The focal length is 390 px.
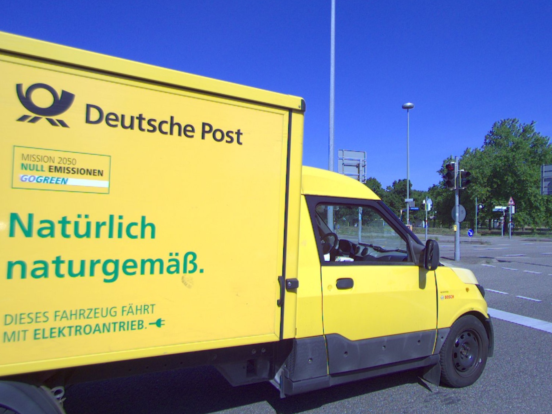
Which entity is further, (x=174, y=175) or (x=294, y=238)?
(x=294, y=238)

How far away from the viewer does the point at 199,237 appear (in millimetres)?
2193

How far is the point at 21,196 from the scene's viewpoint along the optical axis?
6.07 feet

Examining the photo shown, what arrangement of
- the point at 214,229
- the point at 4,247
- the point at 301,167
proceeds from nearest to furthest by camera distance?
the point at 4,247 → the point at 214,229 → the point at 301,167

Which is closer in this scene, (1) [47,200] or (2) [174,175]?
(1) [47,200]

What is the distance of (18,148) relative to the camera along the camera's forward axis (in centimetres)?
185

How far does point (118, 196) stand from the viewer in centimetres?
204

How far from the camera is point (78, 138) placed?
194 cm

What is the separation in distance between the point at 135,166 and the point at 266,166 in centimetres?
78

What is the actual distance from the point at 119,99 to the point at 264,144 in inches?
32.6

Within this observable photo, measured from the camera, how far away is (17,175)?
6.04ft

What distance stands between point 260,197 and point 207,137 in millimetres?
462

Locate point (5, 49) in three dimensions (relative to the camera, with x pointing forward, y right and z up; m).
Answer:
(1.78, -1.19, 0.67)

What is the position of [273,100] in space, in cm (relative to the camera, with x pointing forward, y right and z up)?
(236, -1, 62)

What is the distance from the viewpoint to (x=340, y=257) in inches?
133

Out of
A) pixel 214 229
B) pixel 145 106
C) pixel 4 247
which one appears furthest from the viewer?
pixel 214 229

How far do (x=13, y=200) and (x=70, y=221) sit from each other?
24cm

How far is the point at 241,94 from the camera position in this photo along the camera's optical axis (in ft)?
7.44

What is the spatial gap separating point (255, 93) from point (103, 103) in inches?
32.3

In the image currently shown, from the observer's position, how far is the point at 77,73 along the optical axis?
1931mm

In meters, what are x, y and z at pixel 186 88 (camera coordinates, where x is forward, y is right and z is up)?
(2.16, -0.49, 0.62)

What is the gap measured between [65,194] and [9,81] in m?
0.53

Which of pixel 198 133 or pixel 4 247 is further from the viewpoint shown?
pixel 198 133
